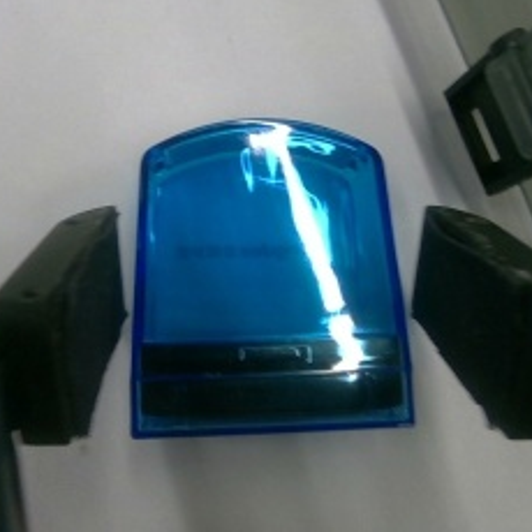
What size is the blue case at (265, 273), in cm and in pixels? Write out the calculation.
True size ≈ 5.9 cm
Endpoints: (258, 118), (273, 430)
Size in the image = √((273 - 258)² + (430 - 118)²) = 312 px
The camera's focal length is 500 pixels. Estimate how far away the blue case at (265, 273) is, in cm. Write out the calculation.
Depth = focal length · true size / size in the image = 500 · 5.9 / 312 = 9.5 cm
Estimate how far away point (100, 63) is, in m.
0.117
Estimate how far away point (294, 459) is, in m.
0.104
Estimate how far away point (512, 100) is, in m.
0.096
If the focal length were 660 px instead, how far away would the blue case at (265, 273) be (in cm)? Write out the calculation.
Depth = focal length · true size / size in the image = 660 · 5.9 / 312 = 12.5 cm
